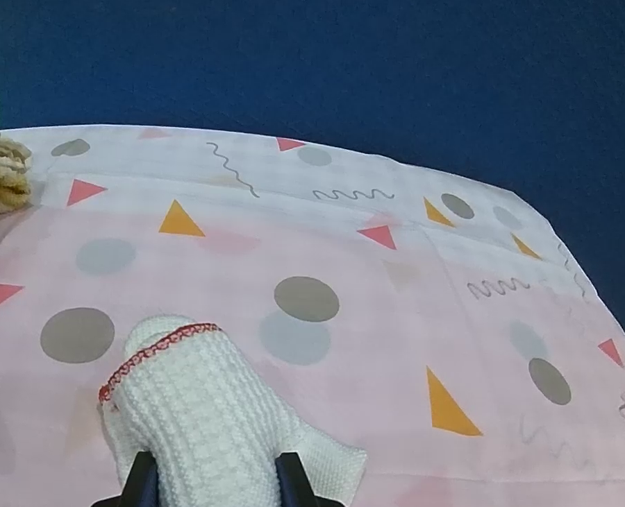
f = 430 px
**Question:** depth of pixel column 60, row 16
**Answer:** around 287 millimetres

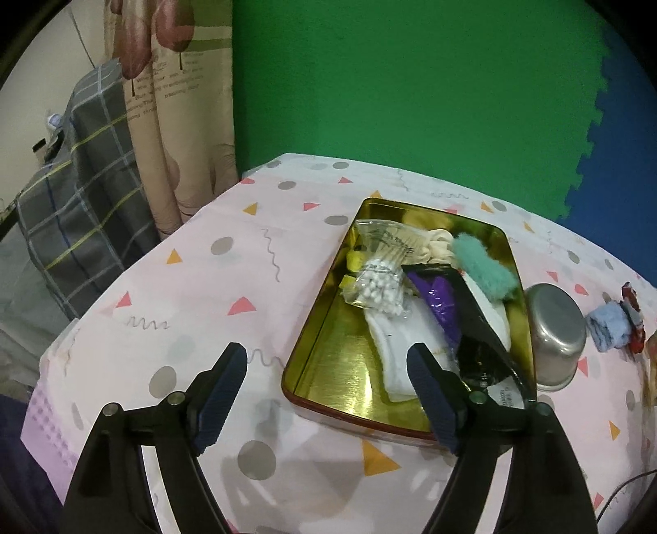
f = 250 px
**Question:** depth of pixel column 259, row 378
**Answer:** around 188 millimetres

